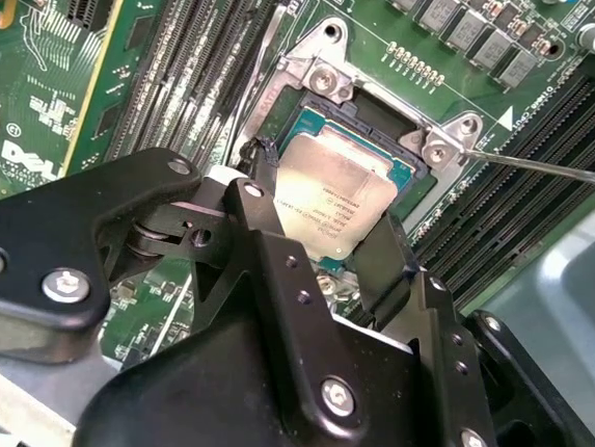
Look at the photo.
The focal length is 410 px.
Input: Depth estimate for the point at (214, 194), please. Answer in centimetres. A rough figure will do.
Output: In this image, the depth of the point at (214, 194) is roughly 11cm.
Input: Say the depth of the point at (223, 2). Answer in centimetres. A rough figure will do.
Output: The point at (223, 2) sits 12cm from the camera.
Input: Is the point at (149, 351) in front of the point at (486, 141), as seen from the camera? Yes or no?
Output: No.
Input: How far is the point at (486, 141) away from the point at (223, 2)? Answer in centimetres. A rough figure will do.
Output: Taking depth into account, the point at (486, 141) and the point at (223, 2) are 10cm apart.
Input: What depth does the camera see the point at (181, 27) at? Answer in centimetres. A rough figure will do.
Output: As far as I can tell, the point at (181, 27) is 13cm from the camera.
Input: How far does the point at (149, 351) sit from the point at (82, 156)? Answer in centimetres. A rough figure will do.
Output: As the crow flies, the point at (82, 156) to the point at (149, 351) is 12cm.
